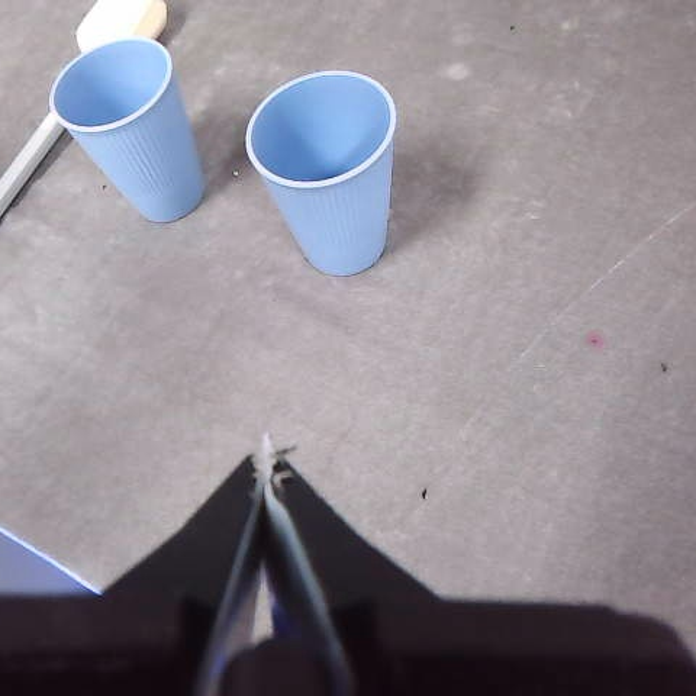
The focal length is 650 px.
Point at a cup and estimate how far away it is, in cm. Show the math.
Location: (115, 97)
Endpoints: (83, 148), (188, 118)
Apparent span = sqrt((188 - 83)**2 + (148 - 118)**2) = 109 px
True span ~ 7.1 cm
Distance from the camera = focal length * true span / apparent span = 650 * 7.1 / 109 = 42.3 cm
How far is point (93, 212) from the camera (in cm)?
51.8
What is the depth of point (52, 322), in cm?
47.8
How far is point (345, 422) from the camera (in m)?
0.39
